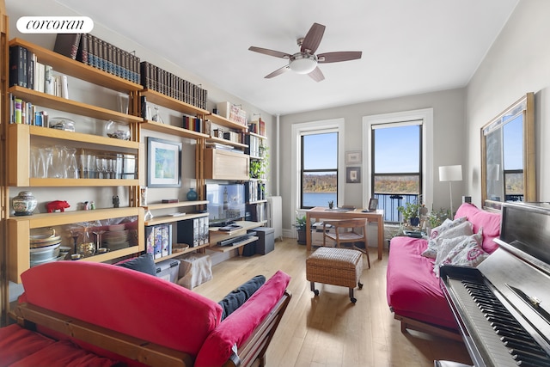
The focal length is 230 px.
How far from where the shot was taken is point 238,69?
307cm

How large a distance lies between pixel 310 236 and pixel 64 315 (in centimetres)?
358

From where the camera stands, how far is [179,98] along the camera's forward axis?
8.91ft

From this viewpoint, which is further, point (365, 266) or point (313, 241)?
point (313, 241)

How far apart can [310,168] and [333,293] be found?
119 inches

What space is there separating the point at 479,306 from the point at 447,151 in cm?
346

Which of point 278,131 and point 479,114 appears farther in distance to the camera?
point 278,131

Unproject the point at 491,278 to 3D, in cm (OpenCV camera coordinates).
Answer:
(120, 53, 130)

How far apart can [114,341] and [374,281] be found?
2744 mm

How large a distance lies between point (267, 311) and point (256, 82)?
3190 mm

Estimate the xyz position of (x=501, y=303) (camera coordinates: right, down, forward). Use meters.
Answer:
(1.08, 0.57, 1.12)

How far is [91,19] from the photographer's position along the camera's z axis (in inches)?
82.1

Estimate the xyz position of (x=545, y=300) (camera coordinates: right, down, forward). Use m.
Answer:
(1.07, 0.46, 0.92)

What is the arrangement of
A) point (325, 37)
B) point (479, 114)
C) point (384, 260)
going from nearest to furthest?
1. point (325, 37)
2. point (479, 114)
3. point (384, 260)

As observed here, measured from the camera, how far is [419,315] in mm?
1704

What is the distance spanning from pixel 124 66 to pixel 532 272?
10.4ft

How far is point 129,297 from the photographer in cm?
82

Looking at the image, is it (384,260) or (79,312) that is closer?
(79,312)

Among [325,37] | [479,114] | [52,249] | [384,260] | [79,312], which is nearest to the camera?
[79,312]

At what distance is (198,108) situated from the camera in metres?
2.91

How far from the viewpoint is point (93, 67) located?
192 cm

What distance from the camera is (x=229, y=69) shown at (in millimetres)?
3074

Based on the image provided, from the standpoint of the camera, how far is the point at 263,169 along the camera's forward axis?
434 centimetres
